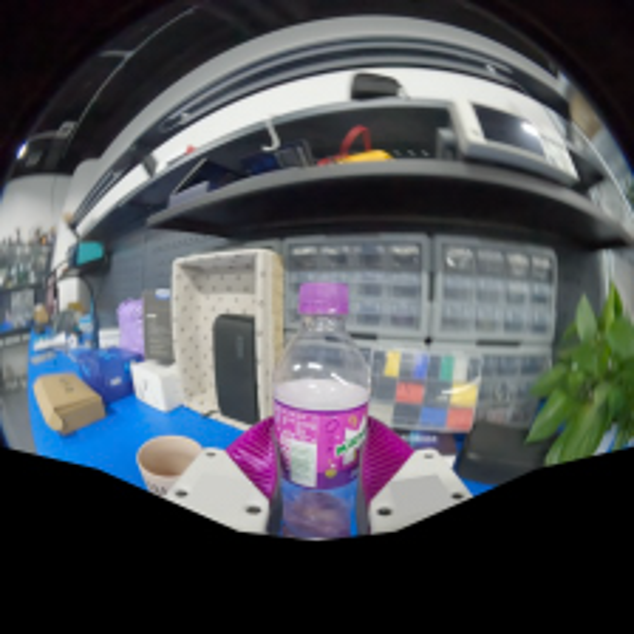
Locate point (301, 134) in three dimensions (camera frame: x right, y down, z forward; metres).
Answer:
(-0.040, -0.435, 0.473)

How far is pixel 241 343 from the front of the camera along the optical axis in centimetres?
42.2

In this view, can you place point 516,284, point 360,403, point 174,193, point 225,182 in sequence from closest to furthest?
point 360,403, point 516,284, point 174,193, point 225,182

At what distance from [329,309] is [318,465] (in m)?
0.08

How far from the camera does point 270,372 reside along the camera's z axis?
437 mm

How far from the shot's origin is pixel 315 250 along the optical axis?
0.46 metres

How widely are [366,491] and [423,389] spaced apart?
325 millimetres

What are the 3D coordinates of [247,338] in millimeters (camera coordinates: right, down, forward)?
(-122, 38, 417)

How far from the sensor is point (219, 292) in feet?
1.72

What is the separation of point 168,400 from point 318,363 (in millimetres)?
532

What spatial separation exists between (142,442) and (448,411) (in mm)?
551

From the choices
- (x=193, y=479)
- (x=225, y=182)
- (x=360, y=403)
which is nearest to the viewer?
(x=193, y=479)

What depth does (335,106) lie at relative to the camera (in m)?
0.36

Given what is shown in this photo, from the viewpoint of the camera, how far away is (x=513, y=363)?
1.123 feet

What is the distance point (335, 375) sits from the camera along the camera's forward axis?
0.363 feet

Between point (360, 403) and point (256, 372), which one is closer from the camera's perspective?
point (360, 403)

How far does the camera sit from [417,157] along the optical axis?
1.657ft

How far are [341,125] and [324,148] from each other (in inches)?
4.81

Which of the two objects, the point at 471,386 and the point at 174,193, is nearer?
the point at 471,386

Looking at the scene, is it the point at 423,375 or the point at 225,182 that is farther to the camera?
the point at 225,182

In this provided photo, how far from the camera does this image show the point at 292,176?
0.31 meters

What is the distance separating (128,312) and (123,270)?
2.275ft

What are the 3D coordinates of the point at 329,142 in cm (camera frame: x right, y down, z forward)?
(3.0, -43.9, 51.4)
